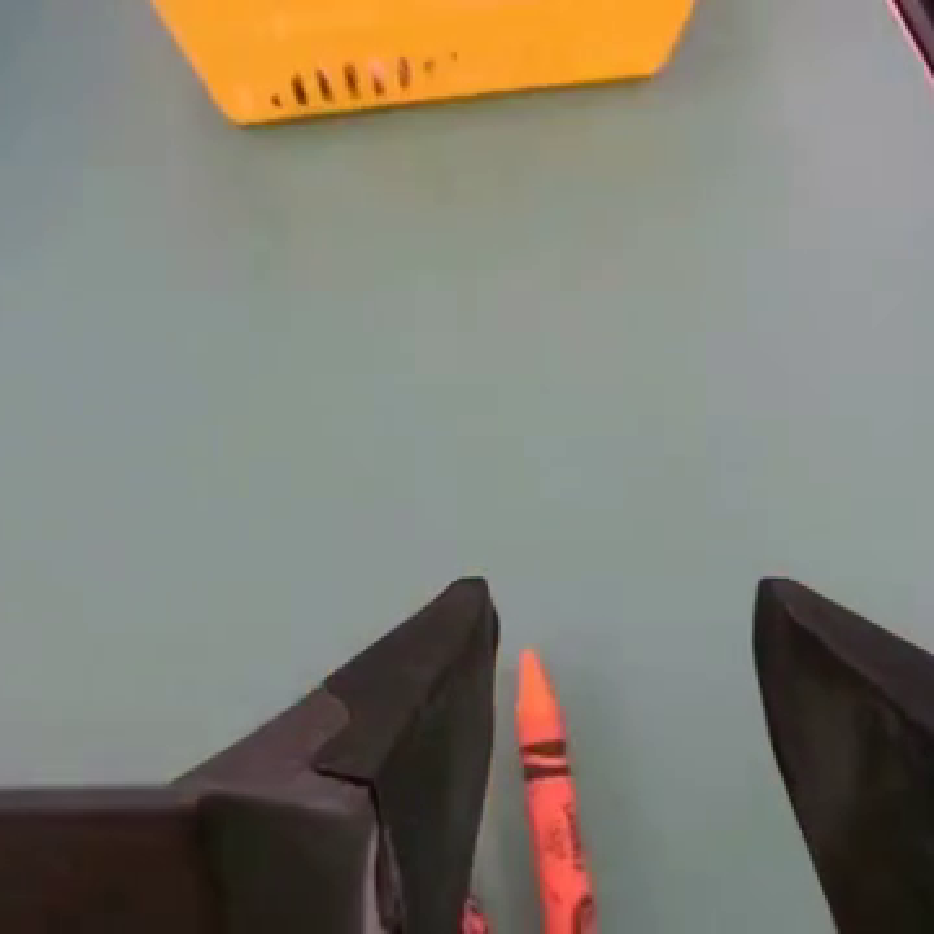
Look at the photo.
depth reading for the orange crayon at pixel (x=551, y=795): 143 mm
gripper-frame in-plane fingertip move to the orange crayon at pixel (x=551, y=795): left by 10 mm, down by 45 mm
